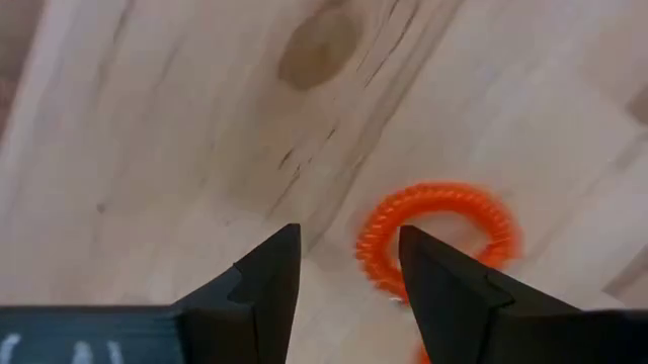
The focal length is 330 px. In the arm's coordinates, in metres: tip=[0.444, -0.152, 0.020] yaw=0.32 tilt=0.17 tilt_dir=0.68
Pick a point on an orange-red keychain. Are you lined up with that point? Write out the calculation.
Orange-red keychain: pixel (377, 265)
Where the gripper would land: (350, 231)
Error right in the image ≈ 0.010 m
Error up in the image ≈ -0.013 m
Image right, in the arm's axes = (cos(yaw), sin(yaw)) = (cos(0.32), sin(0.32)) = (0.949, 0.315)
Image up, in the arm's axes = (-sin(yaw), cos(yaw)) = (-0.315, 0.949)
Move = error right · image right + error up · image up = 0.010 · (0.949, 0.315) + (-0.013) · (-0.315, 0.949) = (0.014, -0.009) m
Target = tip + move = (0.444, -0.152) + (0.014, -0.009) = (0.458, -0.161) m
Length of the move = √(0.014² + (-0.009)²) = 0.017 m
Lined up (within 0.02 m)? 0.017 < 0.02, so yes
